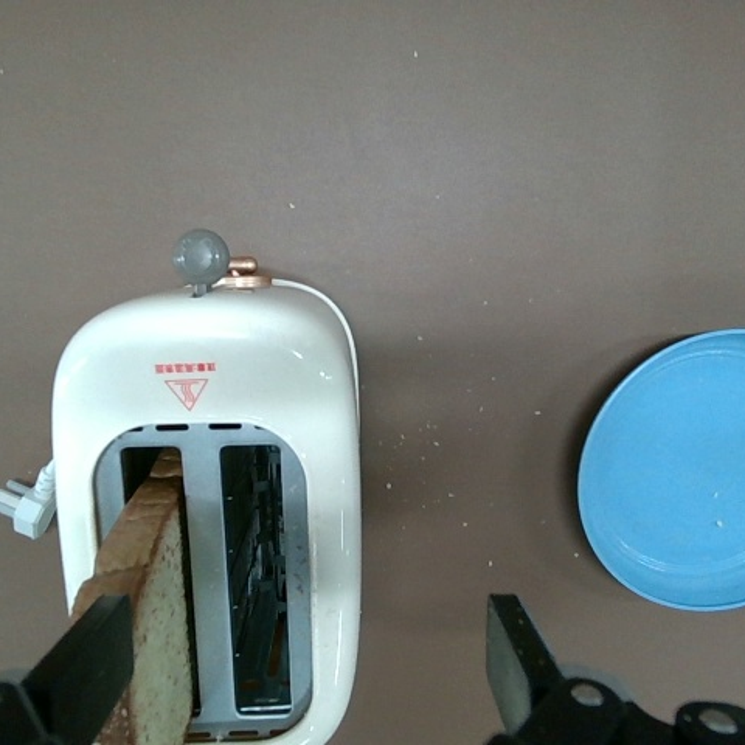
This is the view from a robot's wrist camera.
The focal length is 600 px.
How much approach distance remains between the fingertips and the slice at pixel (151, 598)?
1.9 in
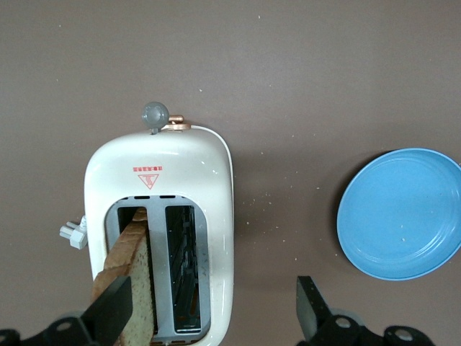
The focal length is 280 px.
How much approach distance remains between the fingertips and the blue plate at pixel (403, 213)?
9.8 in
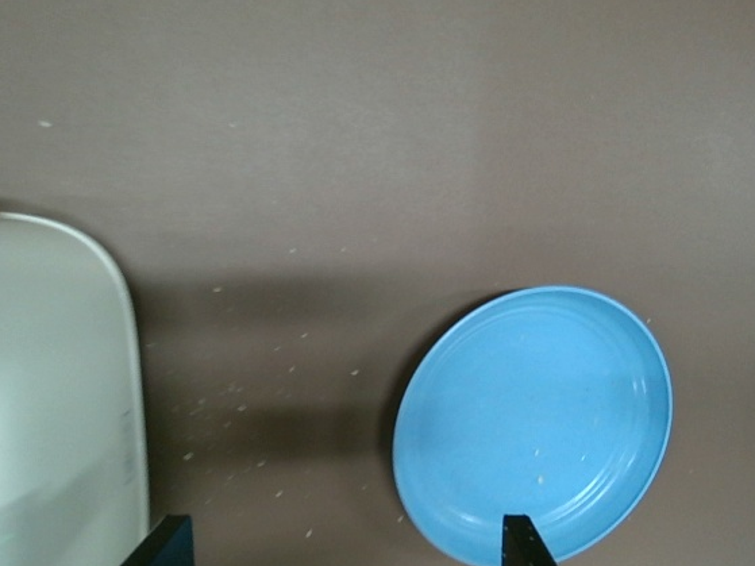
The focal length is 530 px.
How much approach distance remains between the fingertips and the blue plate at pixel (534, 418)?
7.8 in
